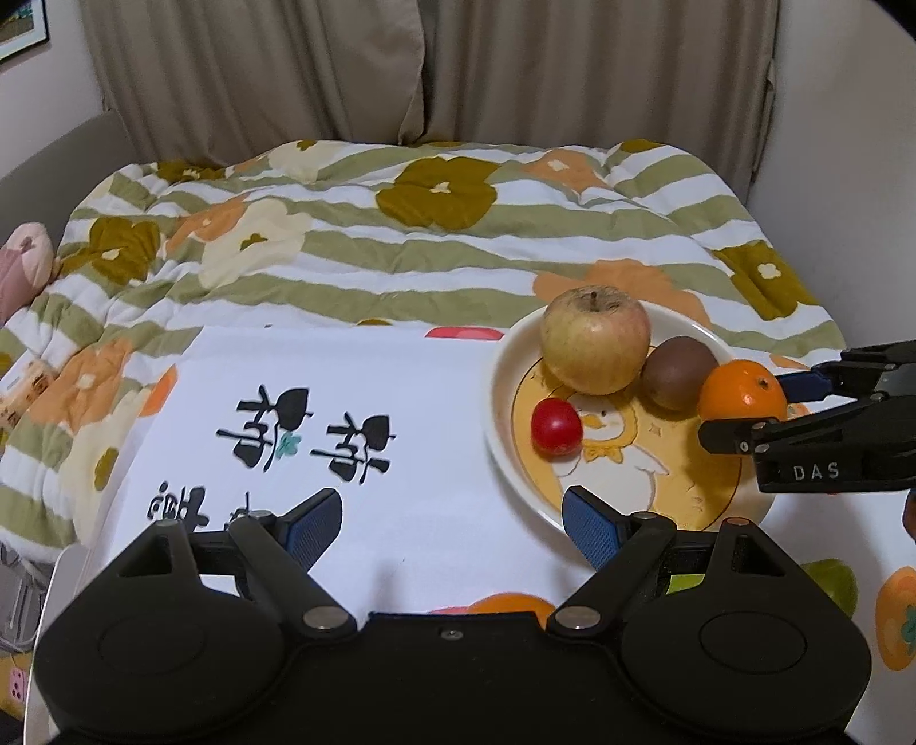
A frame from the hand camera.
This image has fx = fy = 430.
<question>Does the apple seen at 593,329 or the orange seen at 739,389 sit farther from the camera?</question>
<answer>The apple.</answer>
<question>I want to know how far the plate seen at 640,456 is from the kiwi seen at 679,365. Round it.</question>
<answer>Around 0.06 m.</answer>
<question>Looking at the picture, what's the actual width of the small red fruit? Round it.</question>
<answer>Around 0.03 m.</answer>
